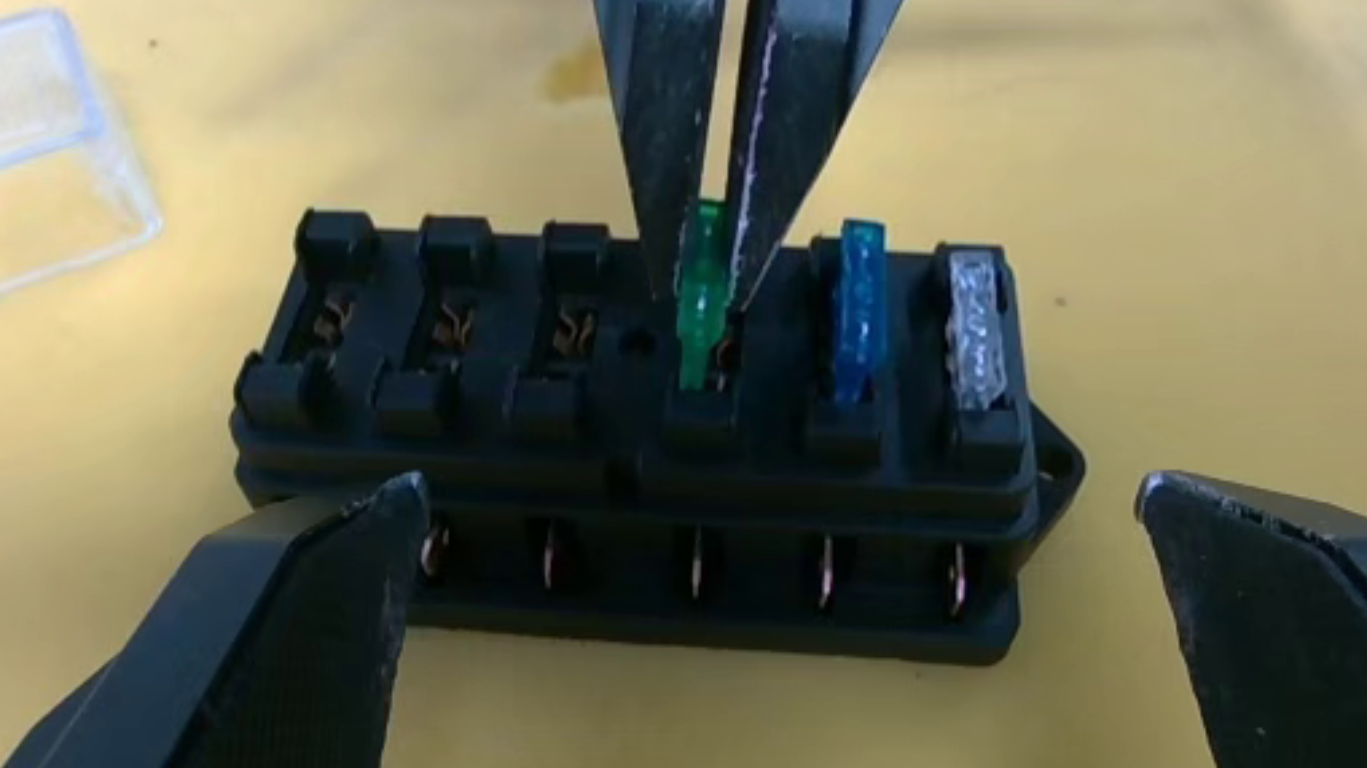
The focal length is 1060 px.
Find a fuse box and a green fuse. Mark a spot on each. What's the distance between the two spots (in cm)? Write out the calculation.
Fuse box: at (645, 430), depth ≈ 10.9 cm
Green fuse: at (702, 307), depth ≈ 10.5 cm
Offset in the image plane ≈ 1.4 cm
Depth offset = 10.9 - 10.5 = 0.4 cm
Distance = sqrt(offset in the image plane^2 + depth offset^2) = sqrt(1.4^2 + 0.4^2) = 1.5 cm
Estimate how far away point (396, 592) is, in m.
0.091
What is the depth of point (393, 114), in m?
0.176
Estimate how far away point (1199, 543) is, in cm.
8.9
